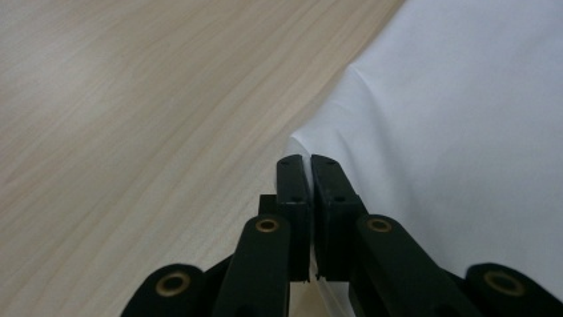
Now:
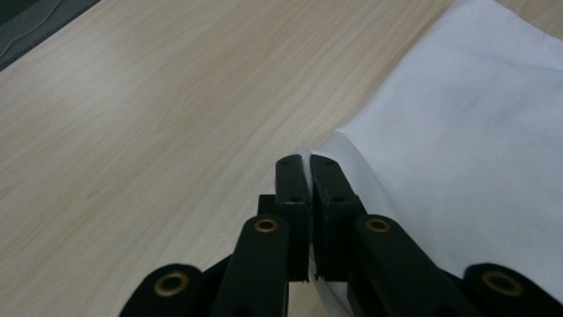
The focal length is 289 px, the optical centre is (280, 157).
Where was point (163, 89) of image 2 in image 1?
[111, 53]
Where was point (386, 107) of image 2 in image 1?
[379, 68]
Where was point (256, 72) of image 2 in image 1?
[224, 33]
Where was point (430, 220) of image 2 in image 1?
[436, 200]
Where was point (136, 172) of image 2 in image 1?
[72, 150]
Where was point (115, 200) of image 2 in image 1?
[42, 184]
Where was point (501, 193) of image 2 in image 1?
[520, 166]
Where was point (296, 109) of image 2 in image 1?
[271, 74]
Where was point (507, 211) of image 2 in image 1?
[529, 187]
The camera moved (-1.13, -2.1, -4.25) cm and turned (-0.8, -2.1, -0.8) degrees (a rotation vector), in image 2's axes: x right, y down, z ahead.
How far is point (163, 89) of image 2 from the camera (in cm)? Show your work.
Match in image 1: (111, 53)
Lens distortion: small
Without the rotation = (111, 53) rotated by (0.8, 2.1, 0.8) degrees = (126, 48)
Disparity in y = 48 - 89 = -41 px
Pixels from centre = 48 - 157 = -109 px
Depth = (focal length · move down - pixels from centre · move ahead) / disparity = (289 · (-2.1) - (-109) · (-4.25)) / (-41) = (-606.9 - 463.25) / (-41) = -1070.15 / (-41) = 26.1 cm
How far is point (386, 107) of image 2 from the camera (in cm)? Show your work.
Match in image 1: (379, 68)
Lens distortion: small
Without the rotation = (379, 68) rotated by (0.8, 2.1, 0.8) degrees = (393, 64)
Disparity in y = 64 - 107 = -43 px
Pixels from centre = 64 - 157 = -93 px
Depth = (focal length · move down - pixels from centre · move ahead) / disparity = (289 · (-2.1) - (-93) · (-4.25)) / (-43) = (-606.9 - 395.25) / (-43) = -1002.15 / (-43) = 23.3 cm
